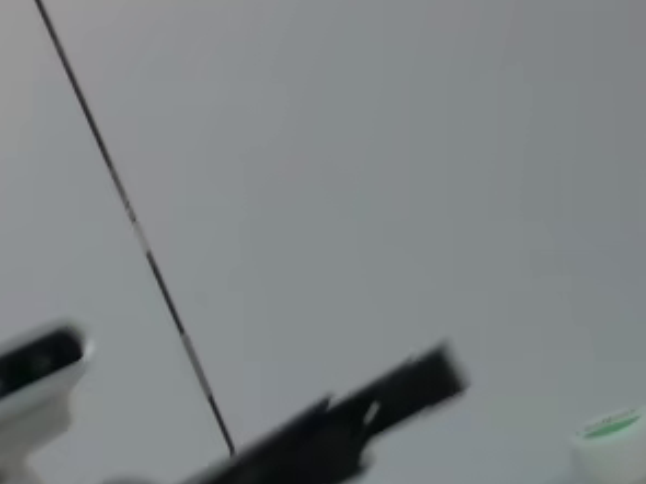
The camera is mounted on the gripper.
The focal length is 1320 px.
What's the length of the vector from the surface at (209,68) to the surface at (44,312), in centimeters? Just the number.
19.2
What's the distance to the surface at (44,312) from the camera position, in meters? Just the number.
0.873
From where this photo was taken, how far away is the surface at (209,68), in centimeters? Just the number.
89.2
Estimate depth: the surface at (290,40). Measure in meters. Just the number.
0.902
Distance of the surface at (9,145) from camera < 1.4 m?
Yep
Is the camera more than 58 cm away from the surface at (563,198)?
Yep
